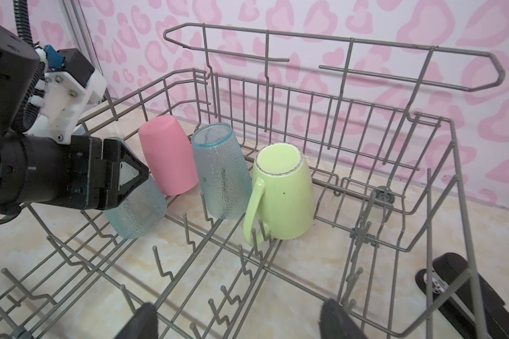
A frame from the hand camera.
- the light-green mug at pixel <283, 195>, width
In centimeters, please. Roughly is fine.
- 8 centimeters
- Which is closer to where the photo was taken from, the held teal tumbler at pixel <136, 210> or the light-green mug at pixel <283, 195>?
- The light-green mug
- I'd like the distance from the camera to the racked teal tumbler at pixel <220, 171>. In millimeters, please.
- 347 millimeters
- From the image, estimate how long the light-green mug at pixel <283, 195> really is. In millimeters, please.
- 121 millimeters
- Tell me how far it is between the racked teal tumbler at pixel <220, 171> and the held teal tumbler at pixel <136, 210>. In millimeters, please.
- 124 millimeters
